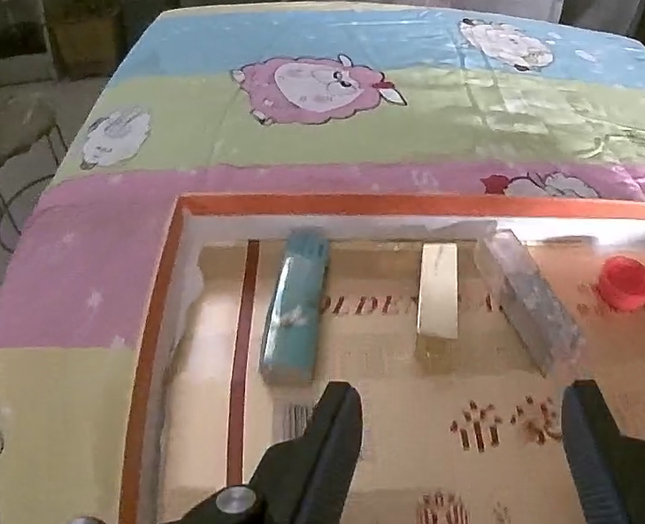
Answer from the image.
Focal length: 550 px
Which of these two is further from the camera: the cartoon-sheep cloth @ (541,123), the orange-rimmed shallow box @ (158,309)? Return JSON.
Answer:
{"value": "cartoon-sheep cloth"}
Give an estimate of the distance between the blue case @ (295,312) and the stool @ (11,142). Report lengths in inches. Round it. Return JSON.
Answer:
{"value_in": 41}
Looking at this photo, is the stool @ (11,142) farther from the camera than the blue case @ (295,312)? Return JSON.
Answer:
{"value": true}
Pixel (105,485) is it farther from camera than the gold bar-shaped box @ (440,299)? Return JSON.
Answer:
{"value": false}
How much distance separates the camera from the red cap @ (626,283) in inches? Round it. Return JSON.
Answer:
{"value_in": 10}
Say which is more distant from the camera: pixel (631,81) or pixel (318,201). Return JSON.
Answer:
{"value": "pixel (631,81)"}
